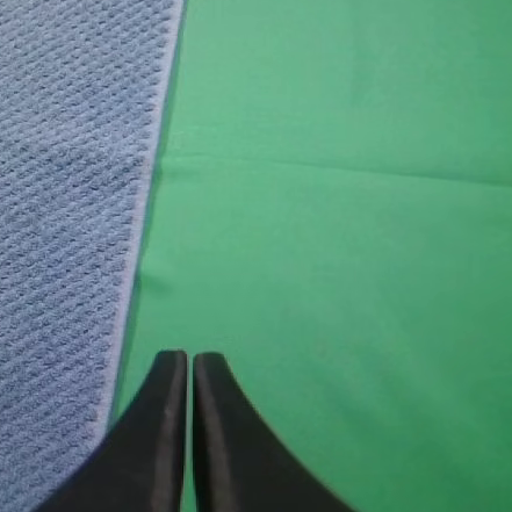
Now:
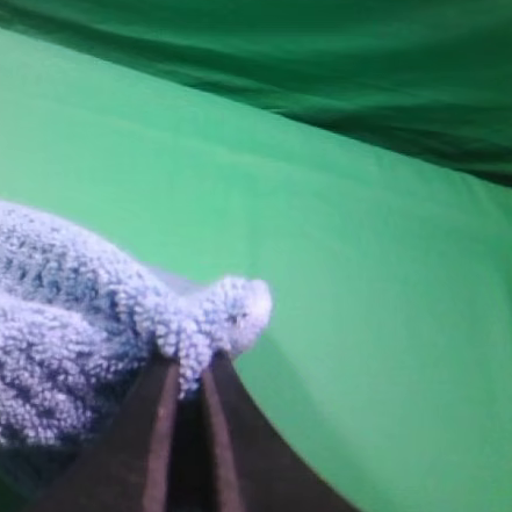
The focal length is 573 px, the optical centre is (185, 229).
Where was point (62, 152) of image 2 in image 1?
out of view
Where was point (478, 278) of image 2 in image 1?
out of view
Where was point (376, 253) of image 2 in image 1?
out of view
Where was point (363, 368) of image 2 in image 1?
out of view
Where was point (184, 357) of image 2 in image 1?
moved
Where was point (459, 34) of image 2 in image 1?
out of view
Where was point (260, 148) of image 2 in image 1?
out of view
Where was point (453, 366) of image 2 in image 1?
out of view
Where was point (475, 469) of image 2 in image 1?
out of view
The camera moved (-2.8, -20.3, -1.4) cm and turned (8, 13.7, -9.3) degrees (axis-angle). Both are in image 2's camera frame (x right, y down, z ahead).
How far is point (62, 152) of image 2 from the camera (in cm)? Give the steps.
In image 1: out of view, so can't triangulate
Depth by eye ~ 46.0 cm
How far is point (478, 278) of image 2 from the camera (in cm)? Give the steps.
In image 1: out of view, so can't triangulate
Depth by eye ~ 46.6 cm
